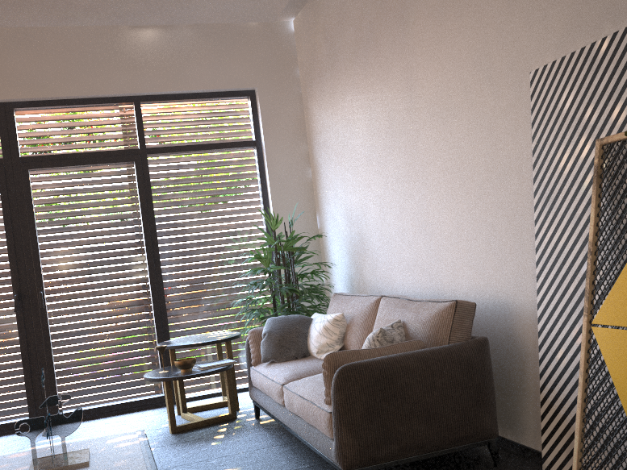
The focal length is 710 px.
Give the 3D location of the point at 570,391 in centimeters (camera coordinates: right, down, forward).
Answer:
(117, 71, 323)

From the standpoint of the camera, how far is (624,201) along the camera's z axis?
2.90 metres

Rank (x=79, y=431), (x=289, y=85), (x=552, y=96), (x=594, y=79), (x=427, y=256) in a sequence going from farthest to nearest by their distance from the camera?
(x=289, y=85), (x=79, y=431), (x=427, y=256), (x=552, y=96), (x=594, y=79)

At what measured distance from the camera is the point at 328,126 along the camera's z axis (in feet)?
21.2

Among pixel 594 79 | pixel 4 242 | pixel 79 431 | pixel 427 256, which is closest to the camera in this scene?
pixel 594 79

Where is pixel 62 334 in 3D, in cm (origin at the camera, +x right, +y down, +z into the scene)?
(-228, 91, 648)

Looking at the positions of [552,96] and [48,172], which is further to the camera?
[48,172]

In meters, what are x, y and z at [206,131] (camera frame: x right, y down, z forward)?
(-1.04, -1.00, 6.98)

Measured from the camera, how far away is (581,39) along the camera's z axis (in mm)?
3168

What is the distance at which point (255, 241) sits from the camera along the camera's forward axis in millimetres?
7058

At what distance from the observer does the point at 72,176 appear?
21.6 ft

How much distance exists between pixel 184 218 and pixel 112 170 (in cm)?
79

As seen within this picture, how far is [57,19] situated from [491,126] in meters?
3.89

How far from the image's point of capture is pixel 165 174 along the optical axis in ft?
22.4

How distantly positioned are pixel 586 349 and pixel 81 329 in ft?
16.0

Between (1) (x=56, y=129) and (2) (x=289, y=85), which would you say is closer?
(1) (x=56, y=129)

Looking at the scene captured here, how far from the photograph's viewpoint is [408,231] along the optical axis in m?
5.08

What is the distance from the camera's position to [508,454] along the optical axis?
3977 millimetres

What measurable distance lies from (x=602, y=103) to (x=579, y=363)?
114cm

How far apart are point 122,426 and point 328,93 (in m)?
3.37

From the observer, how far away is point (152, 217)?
6.71 meters

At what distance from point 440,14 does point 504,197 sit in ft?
4.07

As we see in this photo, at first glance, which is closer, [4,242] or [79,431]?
[79,431]
